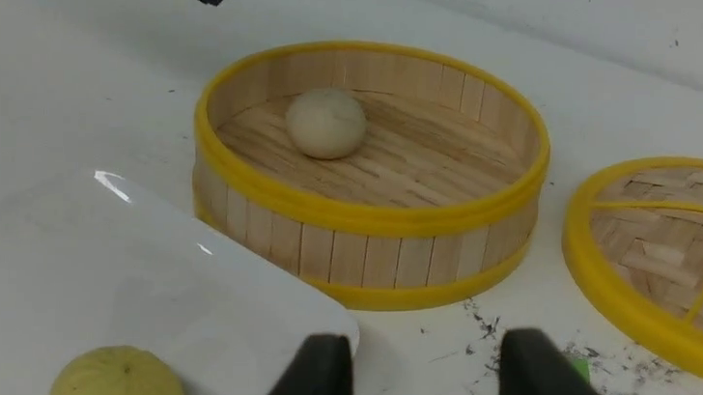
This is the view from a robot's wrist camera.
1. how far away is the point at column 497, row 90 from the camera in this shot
23.8 inches
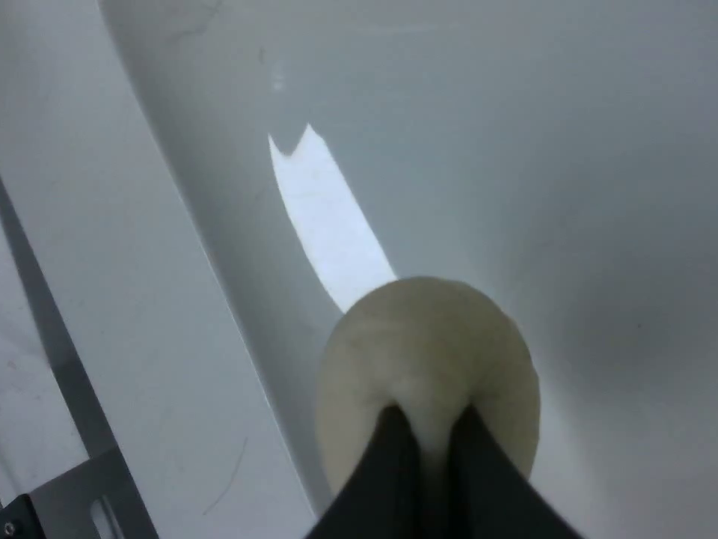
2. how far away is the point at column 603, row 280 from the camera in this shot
6.5 inches
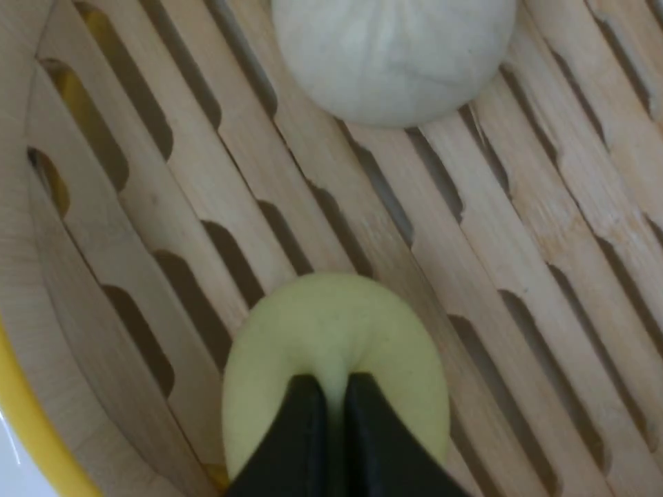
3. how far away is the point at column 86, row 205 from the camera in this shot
6.0 inches
